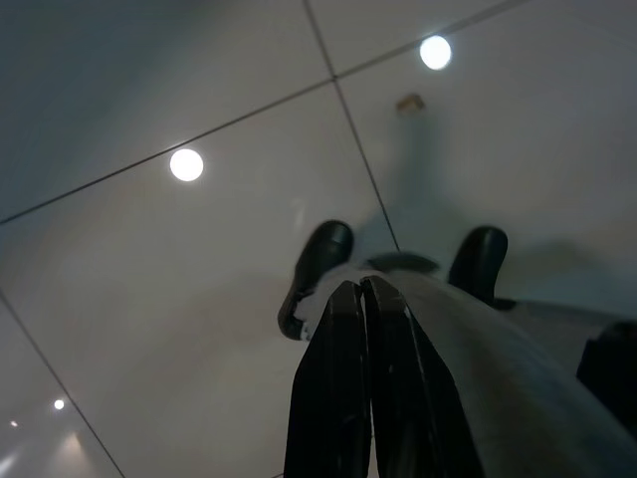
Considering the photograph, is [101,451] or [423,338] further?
[101,451]

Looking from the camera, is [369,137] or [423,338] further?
[369,137]

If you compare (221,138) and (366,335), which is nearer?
(366,335)

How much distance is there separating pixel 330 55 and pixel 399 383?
2.005 feet

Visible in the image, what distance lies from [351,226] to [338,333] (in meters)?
0.578

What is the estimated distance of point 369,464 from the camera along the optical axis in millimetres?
76

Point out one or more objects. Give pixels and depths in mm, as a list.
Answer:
- small scrap (409, 102): 629 mm

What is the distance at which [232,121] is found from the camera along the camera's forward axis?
612mm

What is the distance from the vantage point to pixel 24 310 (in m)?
0.647

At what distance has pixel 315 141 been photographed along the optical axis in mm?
634

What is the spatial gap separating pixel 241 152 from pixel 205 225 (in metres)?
0.126

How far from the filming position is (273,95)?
23.90 inches

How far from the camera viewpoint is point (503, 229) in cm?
69.8

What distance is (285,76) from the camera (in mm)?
606

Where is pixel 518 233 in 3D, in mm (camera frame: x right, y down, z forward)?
(339, -8, 700)

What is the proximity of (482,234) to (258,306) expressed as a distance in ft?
1.281

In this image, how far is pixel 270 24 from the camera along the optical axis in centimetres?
59.5

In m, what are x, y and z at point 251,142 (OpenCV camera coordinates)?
(-0.109, -0.147, 0.626)
